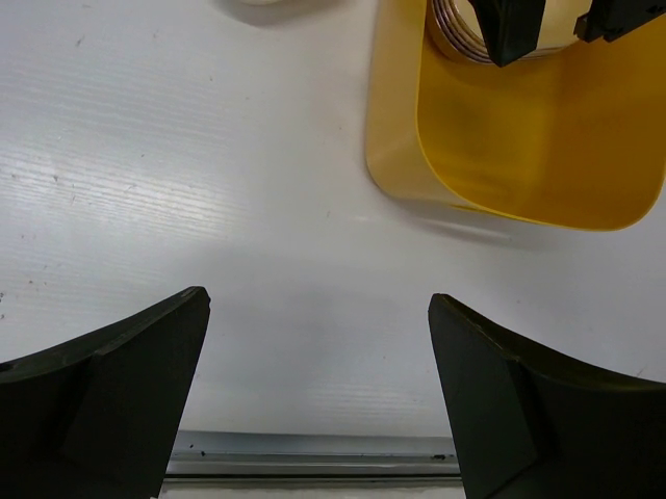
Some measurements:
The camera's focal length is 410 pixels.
range to the orange-yellow plastic bin at (x=520, y=136) (meters): 0.390
the panda motif at (x=455, y=30) z distance from camera (meters): 0.314
pixel (x=300, y=93) compared to pixel (x=488, y=139), nearer: pixel (x=300, y=93)
distant one of pixel (x=313, y=17), pixel (x=498, y=236): pixel (x=498, y=236)
depth separation pixel (x=26, y=384) to pixel (x=5, y=305) (meters): 0.212
